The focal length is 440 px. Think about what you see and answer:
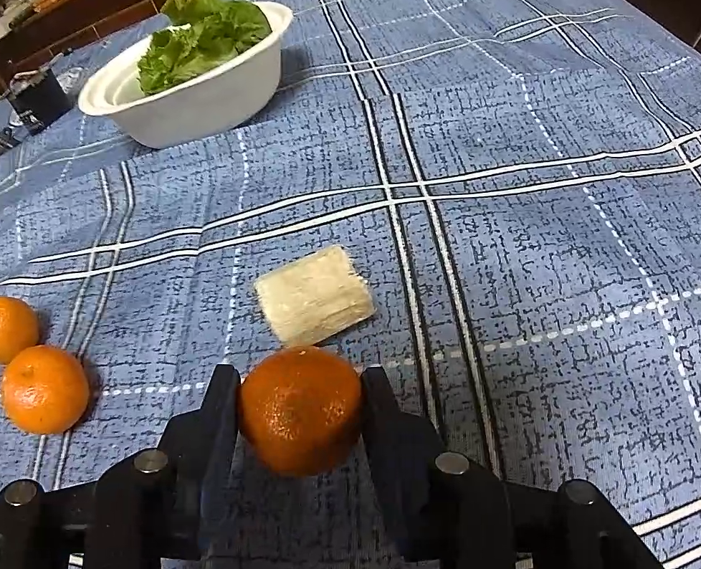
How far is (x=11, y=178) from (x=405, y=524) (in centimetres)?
40.4

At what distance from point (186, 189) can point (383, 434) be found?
0.598ft

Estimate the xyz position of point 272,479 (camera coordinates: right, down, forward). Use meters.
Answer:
(-0.022, 0.059, 0.122)

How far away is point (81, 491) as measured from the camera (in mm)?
65

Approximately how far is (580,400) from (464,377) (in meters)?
0.038

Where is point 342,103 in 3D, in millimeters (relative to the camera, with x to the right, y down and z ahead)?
(-3, -106, 243)

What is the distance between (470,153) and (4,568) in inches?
8.50

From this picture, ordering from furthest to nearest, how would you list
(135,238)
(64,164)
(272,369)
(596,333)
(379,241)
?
(64,164) → (135,238) → (379,241) → (596,333) → (272,369)

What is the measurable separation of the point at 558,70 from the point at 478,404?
0.196 metres

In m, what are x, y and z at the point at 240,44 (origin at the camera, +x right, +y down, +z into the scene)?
(-0.061, -0.140, 0.223)

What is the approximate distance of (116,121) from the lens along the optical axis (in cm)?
21.6

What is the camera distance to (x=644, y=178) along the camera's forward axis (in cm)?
16.2

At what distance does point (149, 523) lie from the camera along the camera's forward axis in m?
0.062

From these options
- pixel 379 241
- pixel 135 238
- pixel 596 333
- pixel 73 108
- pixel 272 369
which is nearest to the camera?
pixel 272 369

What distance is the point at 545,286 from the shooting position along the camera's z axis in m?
0.145

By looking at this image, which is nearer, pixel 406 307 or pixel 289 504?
pixel 289 504

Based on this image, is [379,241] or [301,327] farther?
[379,241]

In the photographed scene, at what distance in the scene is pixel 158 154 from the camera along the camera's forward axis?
218 millimetres

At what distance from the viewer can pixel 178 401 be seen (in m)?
0.144

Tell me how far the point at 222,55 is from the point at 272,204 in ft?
0.374

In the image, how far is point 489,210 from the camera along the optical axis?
0.559 feet

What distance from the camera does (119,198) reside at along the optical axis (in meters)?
0.224

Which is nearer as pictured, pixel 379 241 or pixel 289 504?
pixel 289 504
